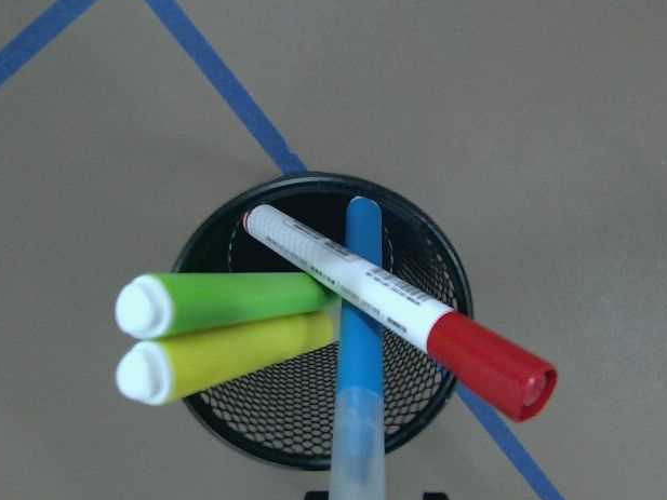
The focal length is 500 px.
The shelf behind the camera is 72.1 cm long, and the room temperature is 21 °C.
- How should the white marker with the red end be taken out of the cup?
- Grip it by the red end that sticks out over the rim and lift it slowly, so the markers beneath it aren't dragged along.
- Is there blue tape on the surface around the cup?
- Yes, strips of blue tape run across the grey surface.
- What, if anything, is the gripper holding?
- It doesn't appear to be holding anything, though only two small dark tips show at the bottom edge, on either side of the blue marker's end.
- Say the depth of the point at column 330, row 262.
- 167mm
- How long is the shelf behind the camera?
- The shelf behind the camera is 72.1 cm long.
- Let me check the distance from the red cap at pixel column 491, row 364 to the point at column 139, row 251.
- 168mm
